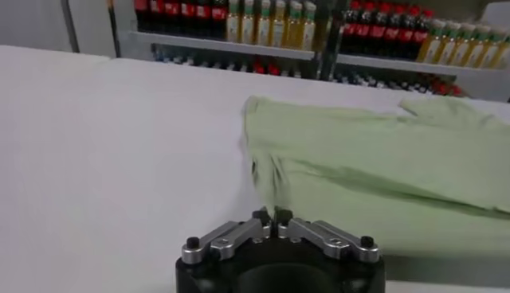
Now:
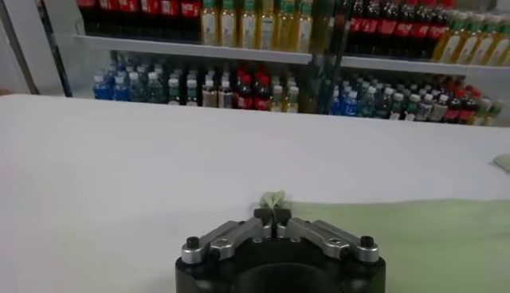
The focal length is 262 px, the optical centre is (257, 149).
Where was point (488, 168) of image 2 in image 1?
[393, 107]
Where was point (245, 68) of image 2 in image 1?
[260, 63]
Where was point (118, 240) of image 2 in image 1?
[189, 111]
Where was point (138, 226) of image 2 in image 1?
[197, 108]
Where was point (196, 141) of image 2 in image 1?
[224, 83]
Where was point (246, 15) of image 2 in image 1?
[262, 19]
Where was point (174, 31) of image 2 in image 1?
[205, 30]
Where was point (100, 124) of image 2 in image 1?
[170, 73]
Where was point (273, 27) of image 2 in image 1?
[283, 29]
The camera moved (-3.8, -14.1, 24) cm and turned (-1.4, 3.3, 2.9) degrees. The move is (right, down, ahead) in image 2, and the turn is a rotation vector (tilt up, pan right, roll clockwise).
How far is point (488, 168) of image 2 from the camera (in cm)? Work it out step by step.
Same point in image 1: (393, 107)
Lens distortion: small
Without the rotation = (393, 107) rotated by (1.4, -3.3, -2.9) degrees = (373, 95)
Disparity in x = 373 - 488 = -115 px
Pixels from centre = 373 - 257 = 116 px
Depth = (focal length * move right - pixels from centre * move ahead) / disparity = (262 * (-3.8) - 116 * 24) / (-115) = (-995.6 - 2784) / (-115) = -3779.6 / (-115) = 32.9 cm
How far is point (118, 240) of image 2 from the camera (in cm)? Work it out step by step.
Same point in image 1: (189, 111)
Lens distortion: small
Without the rotation = (189, 111) rotated by (1.4, -3.3, -2.9) degrees = (170, 108)
Disparity in y = 108 - 240 = -132 px
Pixels from centre = 108 - 149 = -41 px
Depth = (focal length * move down - pixels from centre * move ahead) / disparity = (262 * (-14.1) - (-41) * 24) / (-132) = (-3694.2 - (-984)) / (-132) = -2710.2 / (-132) = 20.5 cm
